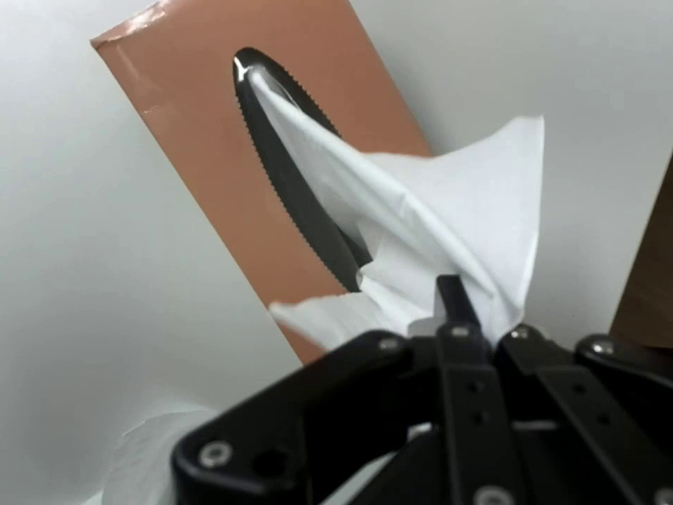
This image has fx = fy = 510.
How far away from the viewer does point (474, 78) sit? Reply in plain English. It's 37.9 centimeters away.
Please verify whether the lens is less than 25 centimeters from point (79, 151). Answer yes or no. no
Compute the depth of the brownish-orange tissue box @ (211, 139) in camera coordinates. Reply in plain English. About 24.7 centimeters.
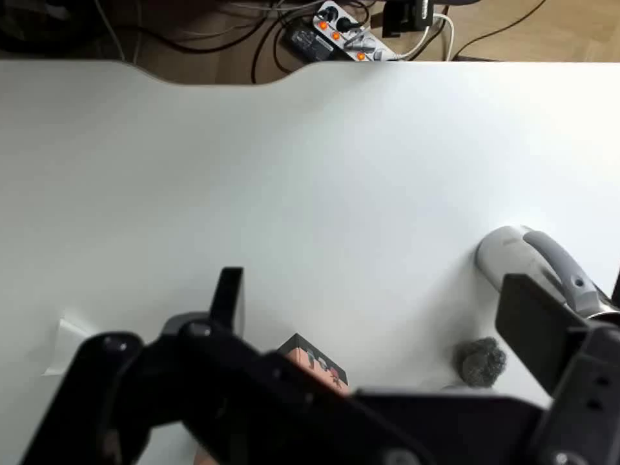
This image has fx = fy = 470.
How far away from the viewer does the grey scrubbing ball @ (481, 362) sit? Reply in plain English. It's 76.8 centimeters away.
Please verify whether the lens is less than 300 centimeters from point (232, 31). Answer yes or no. yes
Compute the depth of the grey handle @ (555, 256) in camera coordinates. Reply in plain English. About 54.9 centimeters.
